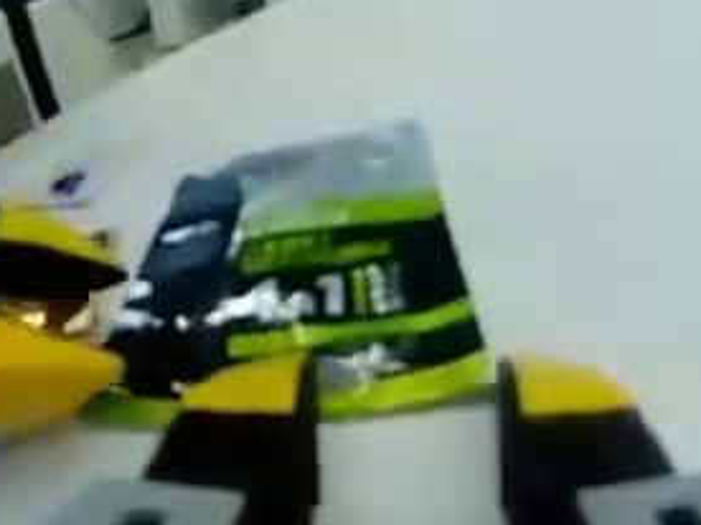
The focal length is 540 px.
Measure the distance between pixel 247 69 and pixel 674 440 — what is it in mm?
364

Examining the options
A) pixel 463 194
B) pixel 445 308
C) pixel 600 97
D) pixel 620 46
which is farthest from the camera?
pixel 620 46

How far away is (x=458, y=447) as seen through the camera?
0.119 metres

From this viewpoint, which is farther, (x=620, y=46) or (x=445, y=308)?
(x=620, y=46)

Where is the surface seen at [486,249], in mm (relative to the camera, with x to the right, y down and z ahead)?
(44, -3, 171)

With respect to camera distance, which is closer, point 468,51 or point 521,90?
point 521,90

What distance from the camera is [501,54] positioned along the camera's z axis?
30.6 centimetres

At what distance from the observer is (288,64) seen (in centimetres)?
36.7

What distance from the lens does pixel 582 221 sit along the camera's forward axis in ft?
0.558

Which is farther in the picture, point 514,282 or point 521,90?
point 521,90

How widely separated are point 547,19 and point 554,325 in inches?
12.23

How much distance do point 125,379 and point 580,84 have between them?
25.2 centimetres

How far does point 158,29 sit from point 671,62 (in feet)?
12.255

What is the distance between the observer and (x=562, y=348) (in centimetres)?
13.3

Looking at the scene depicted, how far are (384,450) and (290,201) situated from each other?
0.116 m

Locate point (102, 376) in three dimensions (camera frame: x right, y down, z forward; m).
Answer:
(-0.066, 0.034, 0.131)

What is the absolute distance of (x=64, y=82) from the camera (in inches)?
65.51

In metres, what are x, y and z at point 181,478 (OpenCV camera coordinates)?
(-0.024, 0.032, 0.070)

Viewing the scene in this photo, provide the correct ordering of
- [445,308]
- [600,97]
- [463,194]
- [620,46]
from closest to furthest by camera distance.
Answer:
[445,308] → [463,194] → [600,97] → [620,46]

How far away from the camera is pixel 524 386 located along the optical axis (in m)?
0.096

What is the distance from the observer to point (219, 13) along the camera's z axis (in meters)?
3.204

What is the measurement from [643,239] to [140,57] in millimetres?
3875

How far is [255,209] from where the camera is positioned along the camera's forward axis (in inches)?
8.34
